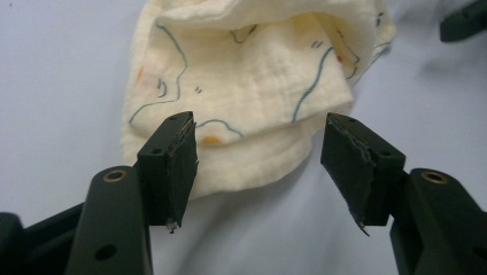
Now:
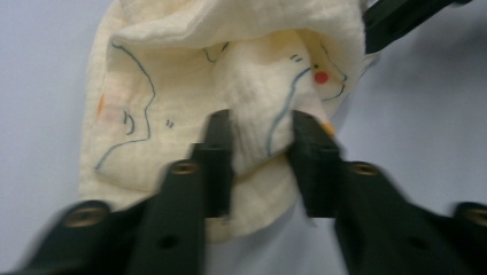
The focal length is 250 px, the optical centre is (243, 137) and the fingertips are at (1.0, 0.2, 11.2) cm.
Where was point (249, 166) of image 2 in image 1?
[270, 127]
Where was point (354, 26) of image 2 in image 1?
[367, 11]
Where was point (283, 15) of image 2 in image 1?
[305, 0]
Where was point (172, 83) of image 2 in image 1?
[203, 59]
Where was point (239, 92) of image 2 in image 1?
[268, 66]
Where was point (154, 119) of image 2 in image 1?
[185, 85]
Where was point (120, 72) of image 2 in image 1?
[159, 49]
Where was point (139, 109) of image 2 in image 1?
[172, 77]
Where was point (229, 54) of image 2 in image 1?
[258, 35]
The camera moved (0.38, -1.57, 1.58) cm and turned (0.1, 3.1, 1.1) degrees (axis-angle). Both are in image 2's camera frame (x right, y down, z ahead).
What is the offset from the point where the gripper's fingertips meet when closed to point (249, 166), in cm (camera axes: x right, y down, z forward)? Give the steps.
In image 1: (270, 127)
Lens distortion: small
Corrected for the turn = (270, 127) rotated by (-0.1, -3.1, -1.1) degrees = (256, 127)
Disparity in y = 127 - 166 = -39 px
Pixels from centre = 127 - 137 = -10 px
Depth = (focal length × move down - pixels from centre × move ahead) / disparity = (250 × (-1.57) - (-10) × 1.58) / (-39) = (-392.5 - (-15.8)) / (-39) = -376.7 / (-39) = 9.7 cm
Right of the camera = (x - centre x) × depth / focal length = (249 - 243) × 9.7 / 250 = 0.2 cm
Down from the camera = (y - centre y) × depth / focal length = (166 - 137) × 9.7 / 250 = 1.1 cm
Offset = (right, down, depth) - fingertips = (0.2, 1.1, 9.7) - (1.0, 0.2, 11.2) = (-0.8, 0.9, -1.5) cm
Between the fingers? yes
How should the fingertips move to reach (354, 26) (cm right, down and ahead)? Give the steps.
In image 1: (367, 11)
Lens distortion: small, but there's too little parallax to triangulate reliably
Depth by eye ≈ 9.9 cm
Right of the camera = (x - centre x) × depth / focal length = (354 - 243) × 9.9 / 250 = 4.4 cm
Down from the camera = (y - centre y) × depth / focal length = (26 - 137) × 9.9 / 250 = -4.4 cm
Offset = (right, down, depth) - fingertips = (4.4, -4.4, 9.9) - (1.0, 0.2, 11.2) = (3.4, -4.6, -1.3) cm
Between the fingers? no
